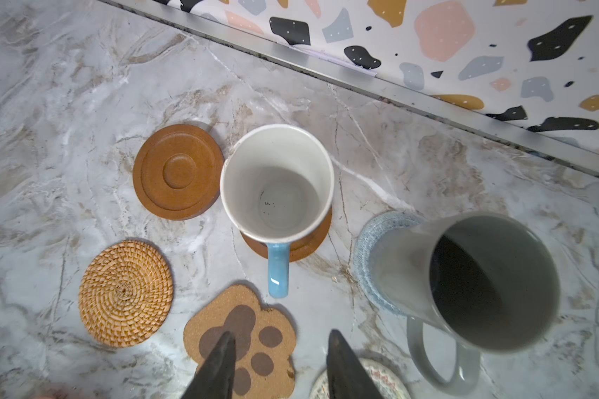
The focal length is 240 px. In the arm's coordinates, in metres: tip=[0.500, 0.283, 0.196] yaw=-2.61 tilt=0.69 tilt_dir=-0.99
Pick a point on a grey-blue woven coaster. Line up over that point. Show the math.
Grey-blue woven coaster: pixel (365, 248)
Going straight down, the gripper lands at: (289, 296)
Error right in the picture: about 0.085 m
Error up in the picture: about 0.048 m
Picture right, in the arm's axes = (cos(yaw), sin(yaw)) = (cos(-2.61), sin(-2.61)) = (-0.862, -0.507)
Picture up, in the arm's axes = (-sin(yaw), cos(yaw)) = (0.507, -0.862)
Move = error right * picture right + error up * picture up = 0.085 * (-0.862, -0.507) + 0.048 * (0.507, -0.862) = (-0.049, -0.084) m
Goal = tip + move = (0.500, 0.283) + (-0.049, -0.084) = (0.451, 0.199) m
Length of the move = sqrt((-0.049)^2 + (-0.084)^2) = 0.097 m
Lined up before moving (within 0.02 m)? 0.097 >= 0.02, so no
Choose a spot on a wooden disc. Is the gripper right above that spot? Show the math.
Wooden disc: pixel (314, 240)
Going straight down, the gripper lands at: (289, 296)
Error right in the picture: about 0.028 m
Error up in the picture: about 0.055 m
Picture right, in the arm's axes = (cos(yaw), sin(yaw)) = (cos(-2.61), sin(-2.61)) = (-0.862, -0.507)
Picture up, in the arm's axes = (-sin(yaw), cos(yaw)) = (0.507, -0.862)
Move = error right * picture right + error up * picture up = 0.028 * (-0.862, -0.507) + 0.055 * (0.507, -0.862) = (0.004, -0.062) m
Goal = tip + move = (0.500, 0.283) + (0.004, -0.062) = (0.504, 0.221) m
Length of the move = sqrt(0.004^2 + (-0.062)^2) = 0.062 m
Lined up (within 0.02 m)? 0.062 >= 0.02, so no
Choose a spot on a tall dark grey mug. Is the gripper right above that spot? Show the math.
Tall dark grey mug: pixel (489, 281)
Going straight down, the gripper lands at: (289, 296)
Error right in the picture: about 0.151 m
Error up in the picture: about 0.019 m
Picture right, in the arm's axes = (cos(yaw), sin(yaw)) = (cos(-2.61), sin(-2.61)) = (-0.862, -0.507)
Picture up, in the arm's axes = (-sin(yaw), cos(yaw)) = (0.507, -0.862)
Move = error right * picture right + error up * picture up = 0.151 * (-0.862, -0.507) + 0.019 * (0.507, -0.862) = (-0.121, -0.093) m
Goal = tip + move = (0.500, 0.283) + (-0.121, -0.093) = (0.379, 0.190) m
Length of the move = sqrt((-0.121)^2 + (-0.093)^2) = 0.153 m
Lined up (within 0.02 m)? 0.153 >= 0.02, so no
